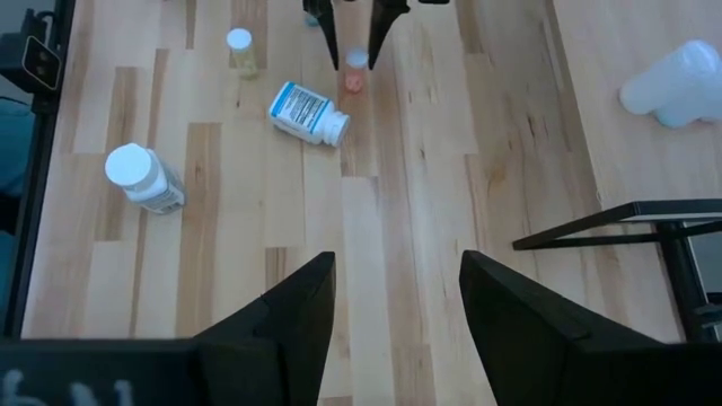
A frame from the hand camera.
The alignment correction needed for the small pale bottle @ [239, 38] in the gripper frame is 15.1 cm to the left and 8.6 cm up.
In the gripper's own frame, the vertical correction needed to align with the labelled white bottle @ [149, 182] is 4.2 cm down.
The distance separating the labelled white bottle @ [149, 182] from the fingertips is 31.2 cm.
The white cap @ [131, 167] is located 31.4 cm from the end effector's fingertips.
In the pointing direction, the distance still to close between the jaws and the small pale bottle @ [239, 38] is 34.1 cm.
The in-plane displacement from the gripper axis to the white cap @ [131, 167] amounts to 22.3 cm to the left and 2.7 cm down.
